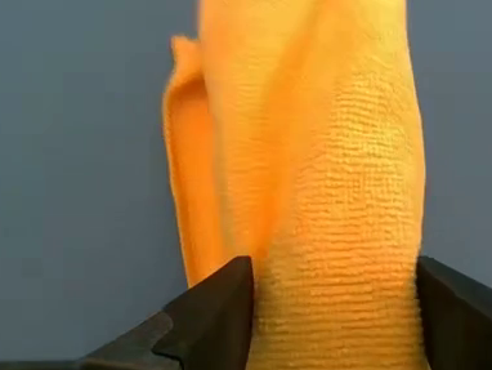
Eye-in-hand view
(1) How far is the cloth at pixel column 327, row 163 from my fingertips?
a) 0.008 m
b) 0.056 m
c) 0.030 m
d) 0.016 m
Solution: c
